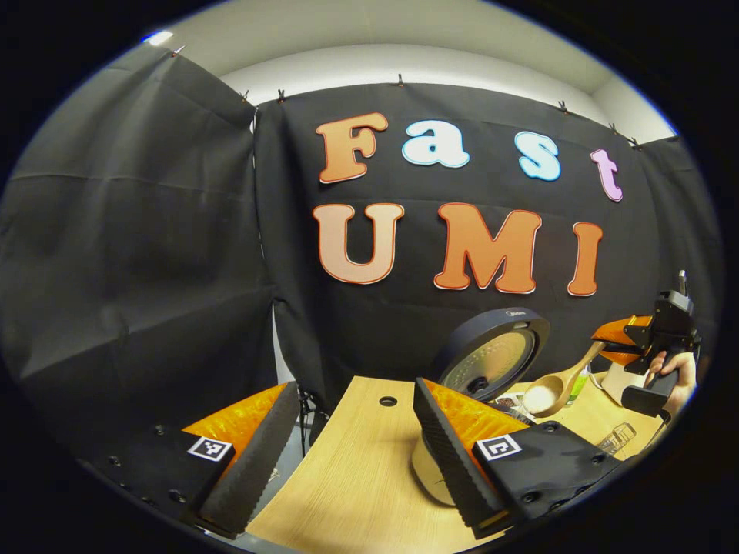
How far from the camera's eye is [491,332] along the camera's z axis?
1.021ft

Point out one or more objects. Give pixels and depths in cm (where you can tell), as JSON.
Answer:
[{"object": "open rice cooker", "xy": [490, 362], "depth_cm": 38.0}, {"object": "worktop", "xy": [352, 477]}]

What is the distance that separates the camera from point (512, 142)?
67.3cm

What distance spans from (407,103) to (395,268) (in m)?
0.756

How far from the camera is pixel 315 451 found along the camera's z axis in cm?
44.2

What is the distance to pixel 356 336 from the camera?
95.0 centimetres

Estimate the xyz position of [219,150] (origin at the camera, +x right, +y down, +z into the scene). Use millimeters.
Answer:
(-528, -525, 654)

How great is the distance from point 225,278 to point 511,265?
3.128 feet

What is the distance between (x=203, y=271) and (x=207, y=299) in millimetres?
98

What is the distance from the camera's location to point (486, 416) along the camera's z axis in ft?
0.298

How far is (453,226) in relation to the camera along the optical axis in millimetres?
763

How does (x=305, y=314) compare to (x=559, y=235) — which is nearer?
(x=559, y=235)

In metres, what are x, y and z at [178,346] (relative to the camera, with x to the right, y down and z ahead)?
(-0.496, 0.207, 0.476)

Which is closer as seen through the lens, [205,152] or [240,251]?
[205,152]

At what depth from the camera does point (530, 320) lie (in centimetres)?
31.9

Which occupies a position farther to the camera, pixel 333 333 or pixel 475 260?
pixel 333 333

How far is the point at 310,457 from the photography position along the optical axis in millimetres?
416

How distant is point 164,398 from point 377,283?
80.1 cm
